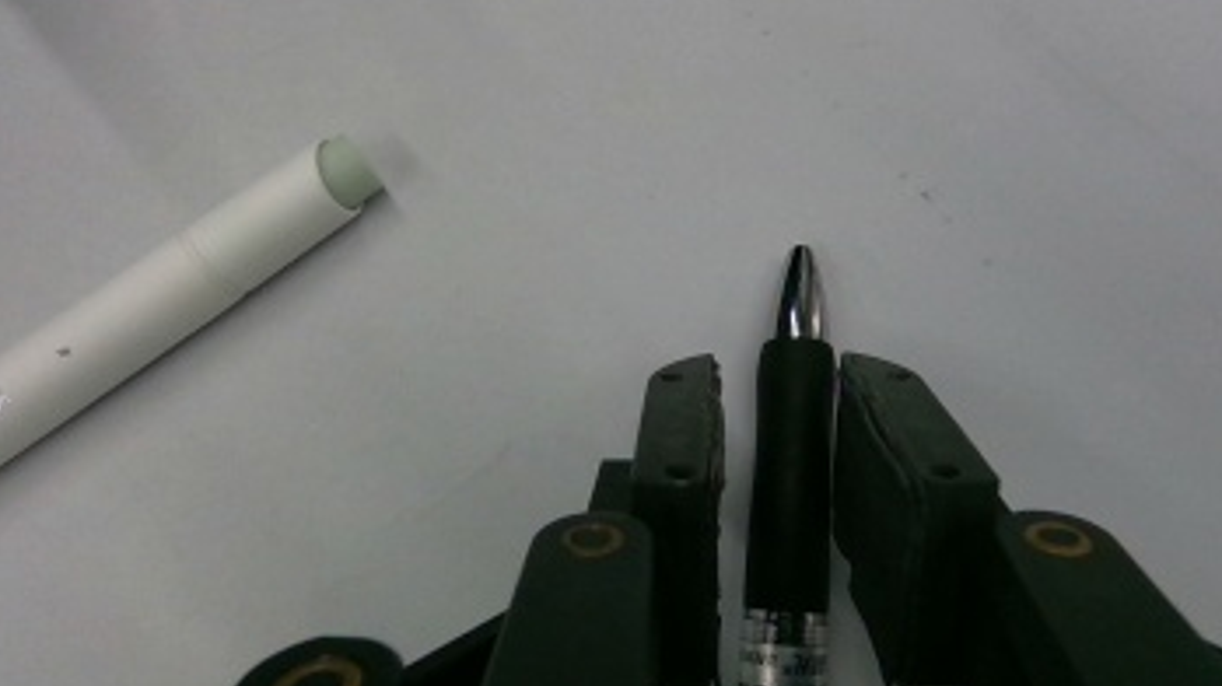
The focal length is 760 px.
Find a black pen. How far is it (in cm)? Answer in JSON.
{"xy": [786, 600], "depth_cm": 8.5}
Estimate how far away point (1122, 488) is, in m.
0.114
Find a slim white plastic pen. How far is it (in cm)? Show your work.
Pixel: (253, 236)
Endpoints: (129, 267), (181, 342)
Size in the image = √((181 - 129)² + (342 - 267)²) = 91 px
Real size ≈ 1.4 cm
Depth = focal length · real size / size in the image = 760 · 1.4 / 91 = 11.7 cm
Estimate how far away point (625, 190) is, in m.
0.129
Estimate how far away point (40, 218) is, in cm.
13.0
